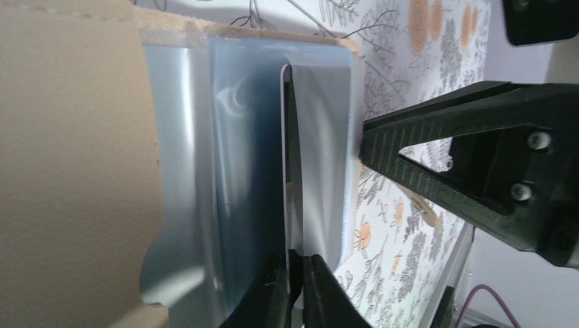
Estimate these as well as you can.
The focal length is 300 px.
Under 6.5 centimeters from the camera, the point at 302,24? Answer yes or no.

No.

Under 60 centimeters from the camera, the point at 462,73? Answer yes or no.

Yes.

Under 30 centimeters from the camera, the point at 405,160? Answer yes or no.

Yes.

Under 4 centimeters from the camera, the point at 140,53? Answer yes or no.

No.

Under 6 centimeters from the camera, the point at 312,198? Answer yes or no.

No.

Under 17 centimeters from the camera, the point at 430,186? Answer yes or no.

Yes.

